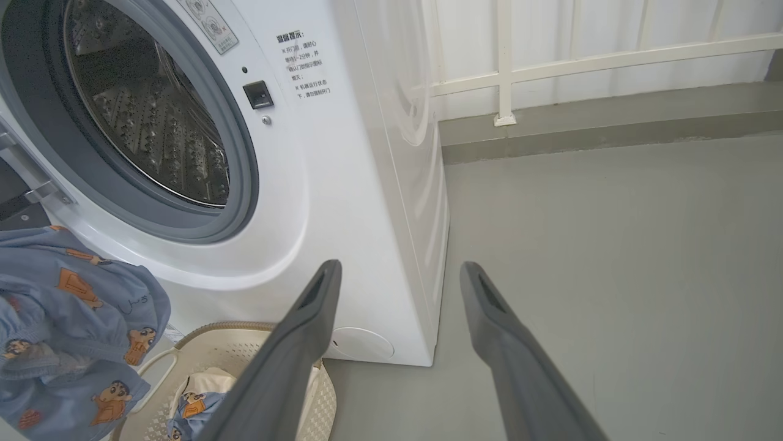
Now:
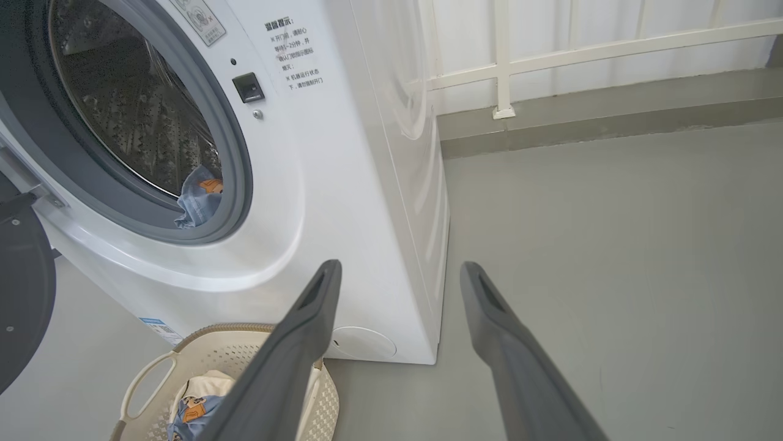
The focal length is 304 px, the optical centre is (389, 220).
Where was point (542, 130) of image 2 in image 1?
[542, 138]
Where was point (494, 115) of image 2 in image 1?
[495, 122]
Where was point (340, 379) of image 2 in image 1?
[338, 379]
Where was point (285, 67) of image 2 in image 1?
[294, 77]
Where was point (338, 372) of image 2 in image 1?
[336, 372]
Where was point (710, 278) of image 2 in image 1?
[703, 288]
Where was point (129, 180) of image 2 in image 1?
[137, 179]
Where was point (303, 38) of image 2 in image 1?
[313, 50]
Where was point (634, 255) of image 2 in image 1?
[629, 263]
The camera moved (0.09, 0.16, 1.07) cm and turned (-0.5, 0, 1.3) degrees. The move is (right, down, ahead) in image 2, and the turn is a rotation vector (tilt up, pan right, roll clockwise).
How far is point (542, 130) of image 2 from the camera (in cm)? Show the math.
Match in image 1: (542, 138)
Lens distortion: small
Without the rotation = (542, 138) rotated by (0.5, 0, -1.3) degrees = (540, 132)
Disparity in x = 540 - 542 = -2 px, too small to triangulate
Estimated depth ≈ 90.8 cm
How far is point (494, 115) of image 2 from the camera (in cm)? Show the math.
Match in image 1: (495, 122)
Lens distortion: small
Without the rotation = (495, 122) rotated by (0.5, 0, -1.3) degrees = (493, 117)
Disparity in y = 117 - 115 = 2 px, too small to triangulate
Estimated depth ≈ 100.3 cm
